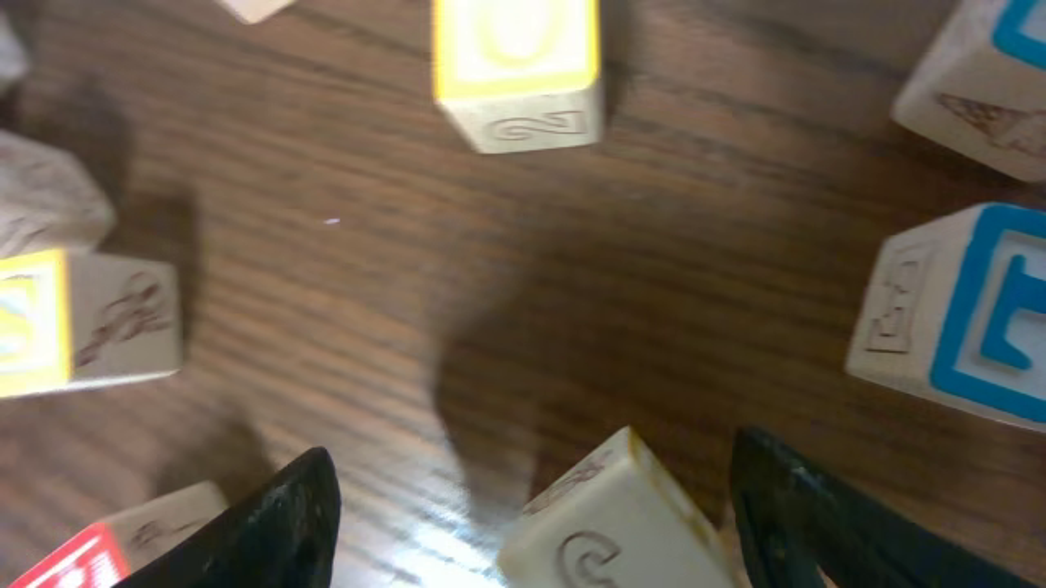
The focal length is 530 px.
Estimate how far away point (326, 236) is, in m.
0.134
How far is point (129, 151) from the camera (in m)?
0.149
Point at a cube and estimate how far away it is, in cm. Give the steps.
Location: (517, 46)
Edges: (433, 76), (598, 76)
Apparent size = 598 - 433 = 165 px
Physical size ≈ 3.1 cm
Depth = focal length * physical size / apparent size = 530 * 3.1 / 165 = 10.0 cm
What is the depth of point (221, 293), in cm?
13.9
